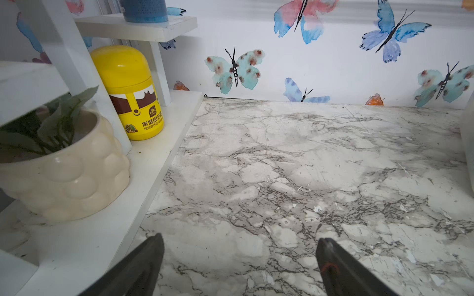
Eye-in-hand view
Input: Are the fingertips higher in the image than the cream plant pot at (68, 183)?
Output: No.
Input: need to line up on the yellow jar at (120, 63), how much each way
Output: Move 15.4 centimeters to the left and 8.6 centimeters up.
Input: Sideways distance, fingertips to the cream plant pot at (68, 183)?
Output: Roughly 15.6 centimeters to the left.
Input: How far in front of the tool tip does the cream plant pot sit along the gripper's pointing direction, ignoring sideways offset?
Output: It's 6.0 centimeters.
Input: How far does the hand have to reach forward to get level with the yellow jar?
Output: 17.9 centimeters along the approach axis.
